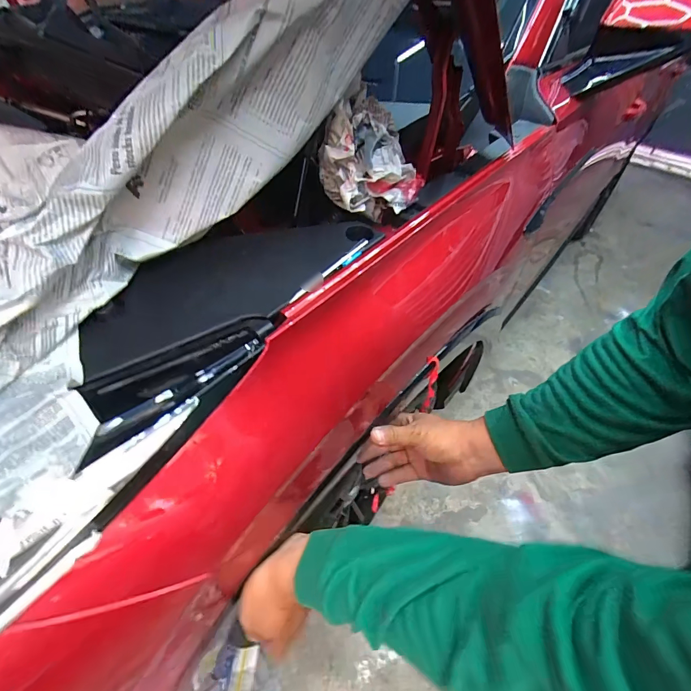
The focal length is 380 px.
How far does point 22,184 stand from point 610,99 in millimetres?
1545

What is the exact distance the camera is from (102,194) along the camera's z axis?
0.292 m

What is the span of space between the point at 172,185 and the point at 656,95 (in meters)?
2.720

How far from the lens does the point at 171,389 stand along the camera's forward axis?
0.993ft

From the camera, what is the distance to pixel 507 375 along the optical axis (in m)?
1.688

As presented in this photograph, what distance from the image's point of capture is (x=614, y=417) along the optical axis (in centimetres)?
38.2

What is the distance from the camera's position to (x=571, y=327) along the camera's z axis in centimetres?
200.1

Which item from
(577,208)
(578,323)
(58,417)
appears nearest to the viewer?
(58,417)

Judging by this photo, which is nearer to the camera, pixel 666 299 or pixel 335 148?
pixel 666 299

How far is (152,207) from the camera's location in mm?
361

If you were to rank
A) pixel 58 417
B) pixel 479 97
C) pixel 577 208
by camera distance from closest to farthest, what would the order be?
pixel 58 417, pixel 479 97, pixel 577 208

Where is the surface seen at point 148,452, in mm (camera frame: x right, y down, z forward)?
(-151, 82, 290)

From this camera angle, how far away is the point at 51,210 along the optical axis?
0.286 metres

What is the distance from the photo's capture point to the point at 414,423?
485 mm

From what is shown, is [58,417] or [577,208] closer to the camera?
[58,417]

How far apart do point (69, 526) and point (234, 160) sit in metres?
0.335

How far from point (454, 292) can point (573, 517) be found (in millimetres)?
1102

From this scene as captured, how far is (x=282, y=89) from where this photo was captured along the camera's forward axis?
345 mm

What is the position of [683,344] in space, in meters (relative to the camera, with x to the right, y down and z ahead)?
(0.311, -0.001, 0.348)

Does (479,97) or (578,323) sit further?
(578,323)

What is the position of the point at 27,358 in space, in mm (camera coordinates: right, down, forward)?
(-260, 10, 311)

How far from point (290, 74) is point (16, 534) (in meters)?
0.414
